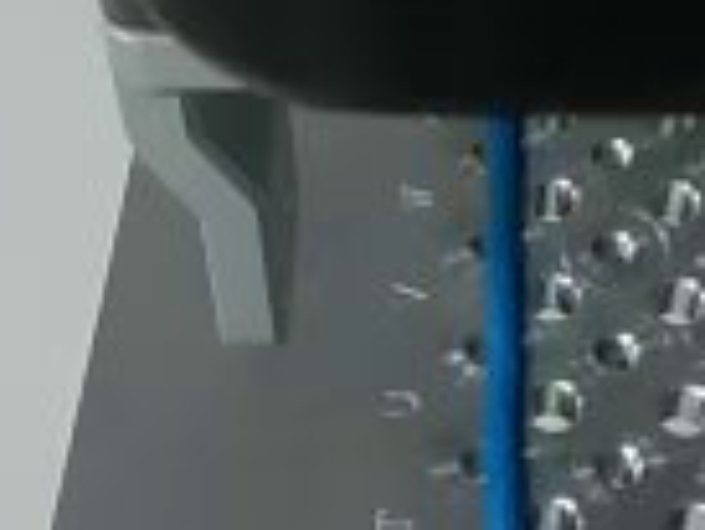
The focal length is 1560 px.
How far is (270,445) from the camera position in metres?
0.236

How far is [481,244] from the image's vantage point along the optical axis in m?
0.256

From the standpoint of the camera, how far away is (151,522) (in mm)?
229

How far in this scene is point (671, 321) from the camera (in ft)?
0.797

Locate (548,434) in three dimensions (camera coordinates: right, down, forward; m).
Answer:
(0.029, 0.025, 0.233)

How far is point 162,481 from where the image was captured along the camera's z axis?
0.233 m

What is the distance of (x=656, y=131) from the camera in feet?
0.870

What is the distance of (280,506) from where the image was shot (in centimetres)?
22.9

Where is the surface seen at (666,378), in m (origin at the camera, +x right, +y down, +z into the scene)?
(0.048, 0.017, 0.237)

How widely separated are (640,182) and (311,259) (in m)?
0.057

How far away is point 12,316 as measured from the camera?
28.4cm

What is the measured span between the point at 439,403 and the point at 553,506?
0.078 ft

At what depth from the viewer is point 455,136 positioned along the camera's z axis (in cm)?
26.8

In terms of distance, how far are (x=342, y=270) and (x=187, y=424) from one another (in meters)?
0.036

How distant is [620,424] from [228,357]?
61mm

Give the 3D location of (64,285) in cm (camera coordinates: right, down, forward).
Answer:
(-5.2, 0.4, 28.7)

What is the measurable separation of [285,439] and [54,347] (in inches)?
2.42

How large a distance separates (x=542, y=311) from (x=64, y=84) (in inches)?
4.71
